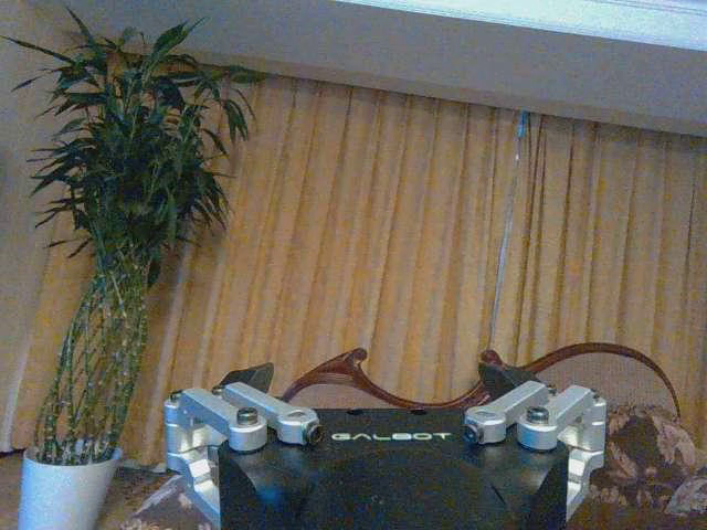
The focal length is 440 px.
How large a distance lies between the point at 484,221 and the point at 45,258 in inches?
96.53

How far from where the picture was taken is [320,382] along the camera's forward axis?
5.971 ft

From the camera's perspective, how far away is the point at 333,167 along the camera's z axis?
2473mm

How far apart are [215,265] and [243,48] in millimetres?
1148

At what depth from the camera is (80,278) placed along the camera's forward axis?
2.412 metres

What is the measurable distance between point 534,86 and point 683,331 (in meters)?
1.571

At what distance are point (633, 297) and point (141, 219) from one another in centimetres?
251.8

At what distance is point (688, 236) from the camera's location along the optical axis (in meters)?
2.440

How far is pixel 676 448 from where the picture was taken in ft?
4.934

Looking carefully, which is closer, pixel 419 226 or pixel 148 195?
pixel 148 195

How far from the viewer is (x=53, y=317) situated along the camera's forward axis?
2375 millimetres

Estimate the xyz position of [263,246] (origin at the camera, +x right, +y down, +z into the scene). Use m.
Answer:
(-0.512, -0.132, 2.423)

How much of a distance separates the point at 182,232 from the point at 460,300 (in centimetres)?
156.2

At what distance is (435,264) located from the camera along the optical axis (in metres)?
2.406

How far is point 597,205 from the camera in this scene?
2.462 metres

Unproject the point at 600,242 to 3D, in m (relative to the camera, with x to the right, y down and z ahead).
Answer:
(1.380, -0.159, 2.439)

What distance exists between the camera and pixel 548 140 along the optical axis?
8.230ft

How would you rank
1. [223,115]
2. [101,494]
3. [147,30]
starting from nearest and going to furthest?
1. [101,494]
2. [147,30]
3. [223,115]

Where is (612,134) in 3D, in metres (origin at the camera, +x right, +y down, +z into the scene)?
(1.494, -0.794, 2.510)

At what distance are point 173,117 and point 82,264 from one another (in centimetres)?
101.3

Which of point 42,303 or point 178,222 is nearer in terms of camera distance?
point 178,222

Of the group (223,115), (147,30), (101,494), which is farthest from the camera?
(223,115)

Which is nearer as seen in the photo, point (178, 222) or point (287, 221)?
point (178, 222)
